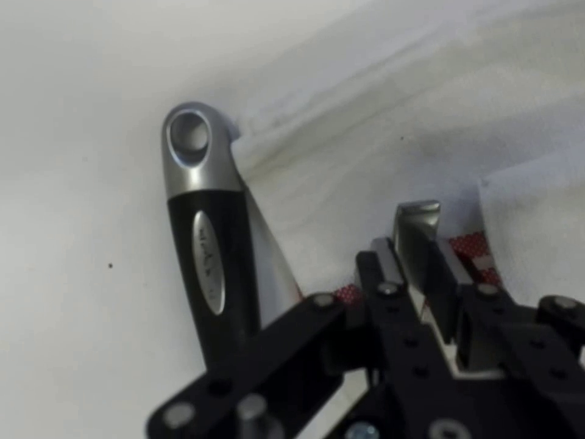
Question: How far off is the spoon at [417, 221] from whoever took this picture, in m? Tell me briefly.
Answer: Maybe 0.157 metres.

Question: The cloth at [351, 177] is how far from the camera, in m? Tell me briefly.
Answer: The cloth at [351, 177] sits about 0.177 metres away.

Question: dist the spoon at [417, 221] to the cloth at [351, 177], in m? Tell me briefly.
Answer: Around 0.034 metres, point to point.

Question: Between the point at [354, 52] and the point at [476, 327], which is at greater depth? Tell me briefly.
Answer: The point at [354, 52] is farther.

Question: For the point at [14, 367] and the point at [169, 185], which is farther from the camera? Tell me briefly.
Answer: That would be the point at [14, 367].

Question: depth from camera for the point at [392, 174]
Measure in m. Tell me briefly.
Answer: 0.175 metres or so.

